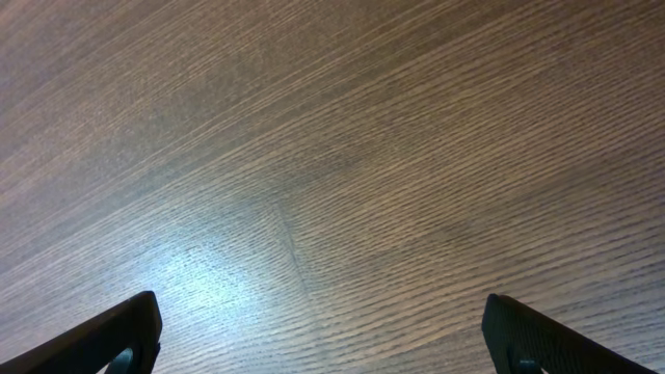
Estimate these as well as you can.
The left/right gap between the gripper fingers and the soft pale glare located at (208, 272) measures 8 cm to the left.
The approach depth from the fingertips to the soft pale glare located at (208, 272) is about 10 cm.
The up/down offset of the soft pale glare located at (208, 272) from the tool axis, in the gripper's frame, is 7 cm down.
